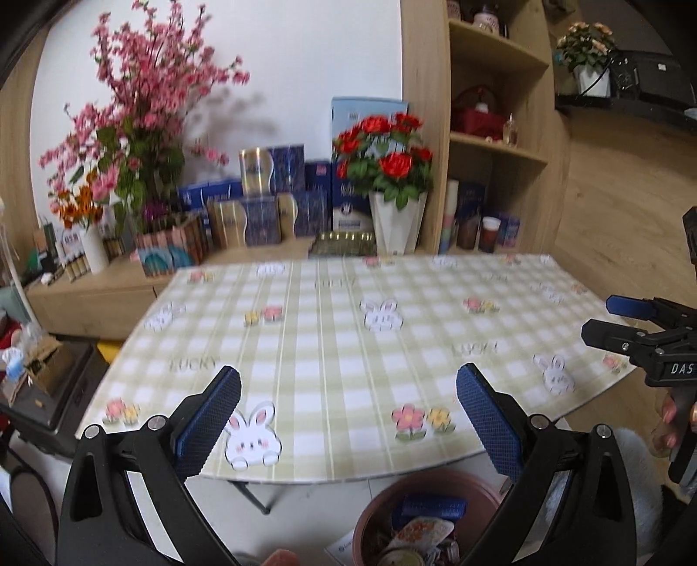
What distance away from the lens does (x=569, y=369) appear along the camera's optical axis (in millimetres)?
339

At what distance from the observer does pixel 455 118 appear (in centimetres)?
78.7

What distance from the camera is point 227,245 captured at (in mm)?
867

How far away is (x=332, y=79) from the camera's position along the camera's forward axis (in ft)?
2.543

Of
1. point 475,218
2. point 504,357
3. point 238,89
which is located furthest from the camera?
point 475,218

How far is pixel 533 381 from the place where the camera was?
13.12 inches

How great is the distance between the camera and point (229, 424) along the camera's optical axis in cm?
28.8

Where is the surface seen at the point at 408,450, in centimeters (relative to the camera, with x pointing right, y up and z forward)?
(7.2, -18.7, 26.5)

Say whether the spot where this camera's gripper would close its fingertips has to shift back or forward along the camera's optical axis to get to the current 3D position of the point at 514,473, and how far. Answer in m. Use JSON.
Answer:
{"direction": "back", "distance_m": 0.076}

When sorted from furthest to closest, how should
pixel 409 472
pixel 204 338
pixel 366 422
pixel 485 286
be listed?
pixel 485 286 → pixel 204 338 → pixel 366 422 → pixel 409 472

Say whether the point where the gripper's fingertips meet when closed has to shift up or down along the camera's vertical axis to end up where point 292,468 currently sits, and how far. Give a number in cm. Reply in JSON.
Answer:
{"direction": "down", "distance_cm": 16.3}

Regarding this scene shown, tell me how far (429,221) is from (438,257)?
129 mm

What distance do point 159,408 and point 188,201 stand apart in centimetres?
83.0

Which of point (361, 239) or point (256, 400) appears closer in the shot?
point (256, 400)

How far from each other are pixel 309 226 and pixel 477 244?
0.612 m

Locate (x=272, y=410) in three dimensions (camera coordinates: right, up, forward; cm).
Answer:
(-9.5, -15.7, 31.3)

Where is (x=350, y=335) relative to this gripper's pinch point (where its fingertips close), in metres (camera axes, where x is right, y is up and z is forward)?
(0.006, -0.043, 0.314)

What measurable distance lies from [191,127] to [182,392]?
3.283ft

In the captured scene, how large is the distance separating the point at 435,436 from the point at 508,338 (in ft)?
0.843

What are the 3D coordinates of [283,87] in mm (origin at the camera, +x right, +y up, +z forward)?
(-236, 754, 773)

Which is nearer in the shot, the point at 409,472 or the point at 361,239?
the point at 409,472

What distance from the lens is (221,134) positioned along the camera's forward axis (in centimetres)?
83.4

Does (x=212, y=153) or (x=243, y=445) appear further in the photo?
(x=212, y=153)

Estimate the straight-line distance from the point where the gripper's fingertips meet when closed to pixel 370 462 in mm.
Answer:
203

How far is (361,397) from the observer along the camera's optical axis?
1.103 feet

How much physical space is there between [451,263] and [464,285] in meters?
0.123

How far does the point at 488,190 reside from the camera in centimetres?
101.2
